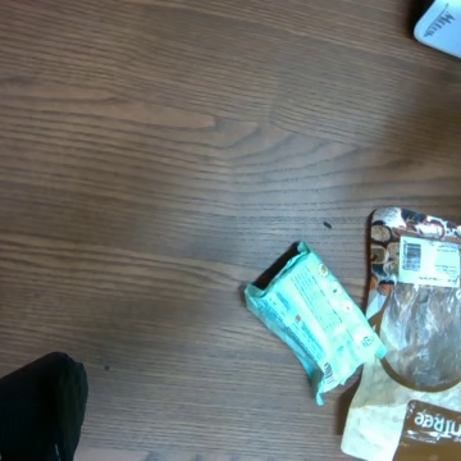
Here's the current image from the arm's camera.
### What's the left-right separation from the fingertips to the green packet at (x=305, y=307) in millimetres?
Right 21 mm

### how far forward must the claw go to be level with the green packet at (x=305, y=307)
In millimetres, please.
207 mm

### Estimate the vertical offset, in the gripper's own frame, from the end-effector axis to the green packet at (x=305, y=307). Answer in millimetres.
Down 133 mm

